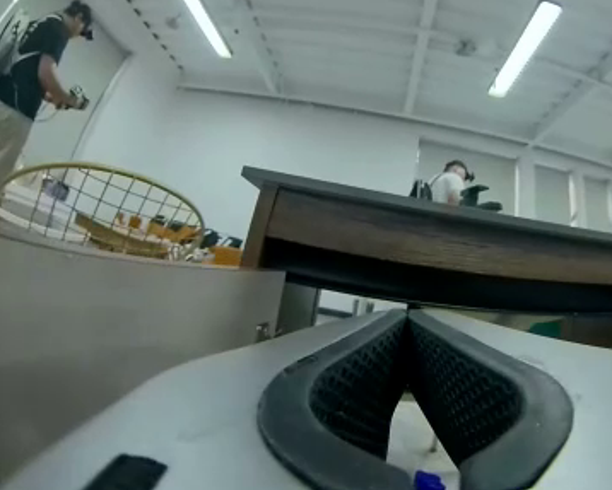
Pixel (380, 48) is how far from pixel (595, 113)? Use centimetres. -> 276.2 centimetres
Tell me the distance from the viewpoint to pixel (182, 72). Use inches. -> 147.5 inches
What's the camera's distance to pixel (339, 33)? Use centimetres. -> 219.4 centimetres
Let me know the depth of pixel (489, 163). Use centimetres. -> 274.5 centimetres
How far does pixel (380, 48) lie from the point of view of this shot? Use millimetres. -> 2184 millimetres
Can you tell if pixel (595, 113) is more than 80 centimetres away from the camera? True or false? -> true
